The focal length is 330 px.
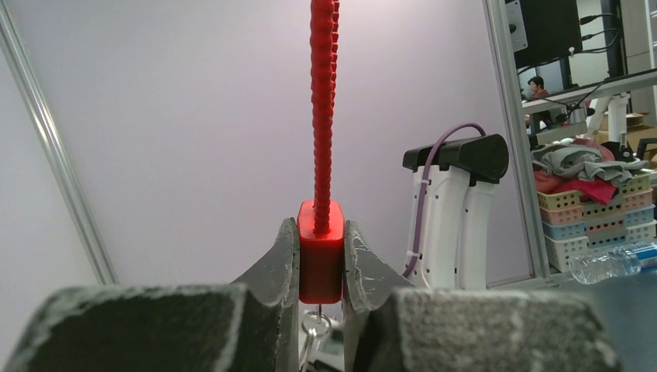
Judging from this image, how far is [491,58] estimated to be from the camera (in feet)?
2.347

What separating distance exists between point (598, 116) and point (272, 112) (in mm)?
904

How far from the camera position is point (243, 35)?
732 millimetres

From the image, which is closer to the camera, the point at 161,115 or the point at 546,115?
the point at 161,115

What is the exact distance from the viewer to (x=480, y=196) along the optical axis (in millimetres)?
454

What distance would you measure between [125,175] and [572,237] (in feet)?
3.405

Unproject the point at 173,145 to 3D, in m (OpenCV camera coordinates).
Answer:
(-0.368, -0.097, 0.779)

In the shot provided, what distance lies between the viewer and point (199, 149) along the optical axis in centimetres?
77.7

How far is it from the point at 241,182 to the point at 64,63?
48.4 cm

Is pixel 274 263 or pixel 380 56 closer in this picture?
pixel 274 263

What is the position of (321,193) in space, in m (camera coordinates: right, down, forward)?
(-0.003, 0.002, 0.113)

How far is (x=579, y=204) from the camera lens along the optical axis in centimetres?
71.2

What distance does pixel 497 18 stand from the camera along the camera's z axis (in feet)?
2.257

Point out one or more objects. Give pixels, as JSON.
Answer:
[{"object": "small metal key ring", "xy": [314, 329]}, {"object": "red cable lock", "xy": [321, 252]}]

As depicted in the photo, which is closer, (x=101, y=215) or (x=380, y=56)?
(x=380, y=56)

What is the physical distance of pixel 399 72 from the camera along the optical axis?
0.729 meters

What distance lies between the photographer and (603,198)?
2.238 ft

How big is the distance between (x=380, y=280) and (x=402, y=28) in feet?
2.439
